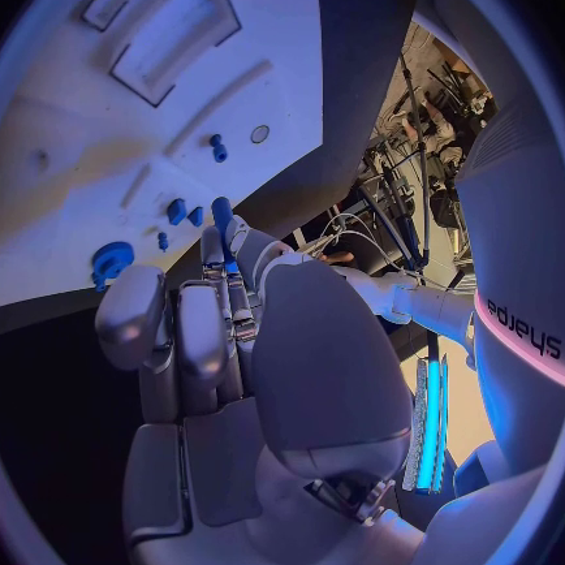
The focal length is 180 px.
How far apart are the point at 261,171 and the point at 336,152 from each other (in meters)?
0.166

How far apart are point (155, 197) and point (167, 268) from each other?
0.674 feet

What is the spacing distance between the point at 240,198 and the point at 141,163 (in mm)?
173

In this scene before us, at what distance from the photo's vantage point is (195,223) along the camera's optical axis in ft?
0.700

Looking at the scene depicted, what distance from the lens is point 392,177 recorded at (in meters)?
0.590

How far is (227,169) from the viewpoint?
189 mm

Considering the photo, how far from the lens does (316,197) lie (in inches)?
18.90

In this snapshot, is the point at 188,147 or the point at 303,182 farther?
the point at 303,182

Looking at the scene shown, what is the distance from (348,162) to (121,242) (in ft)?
1.468

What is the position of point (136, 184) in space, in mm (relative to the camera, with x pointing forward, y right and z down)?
(123, -140, -79)

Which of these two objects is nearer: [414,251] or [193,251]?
[193,251]

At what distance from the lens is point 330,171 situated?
362mm

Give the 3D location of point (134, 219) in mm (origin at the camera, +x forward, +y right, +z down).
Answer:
(158, -174, -63)

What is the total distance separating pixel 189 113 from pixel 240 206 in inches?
7.77

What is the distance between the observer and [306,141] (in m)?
0.226

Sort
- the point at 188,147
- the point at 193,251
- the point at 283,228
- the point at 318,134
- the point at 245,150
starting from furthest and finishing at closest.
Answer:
the point at 283,228 → the point at 193,251 → the point at 318,134 → the point at 245,150 → the point at 188,147

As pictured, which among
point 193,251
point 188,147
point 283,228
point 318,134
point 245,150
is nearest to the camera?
point 188,147

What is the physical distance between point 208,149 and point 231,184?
0.250 ft

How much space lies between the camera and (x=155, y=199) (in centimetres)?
15.4

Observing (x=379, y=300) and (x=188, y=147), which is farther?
(x=379, y=300)

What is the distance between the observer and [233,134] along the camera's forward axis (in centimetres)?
14.7

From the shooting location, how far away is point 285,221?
53.7 centimetres

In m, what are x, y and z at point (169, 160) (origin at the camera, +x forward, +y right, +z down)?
(0.131, -0.105, -0.094)
